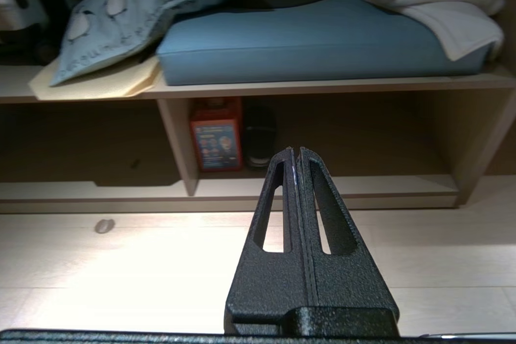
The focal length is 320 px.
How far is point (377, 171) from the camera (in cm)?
99.4
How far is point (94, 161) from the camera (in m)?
1.09
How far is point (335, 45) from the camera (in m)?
0.68
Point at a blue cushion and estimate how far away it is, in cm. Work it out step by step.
Pixel: (335, 38)
Edges: (162, 42), (432, 33)
Size in the image = √((432 − 162)² + (42 − 33)²) = 270 px
True size ≈ 58.5 cm
Distance = focal length × true size ÷ size in the image = 320 × 58.5 ÷ 270 = 69.3 cm
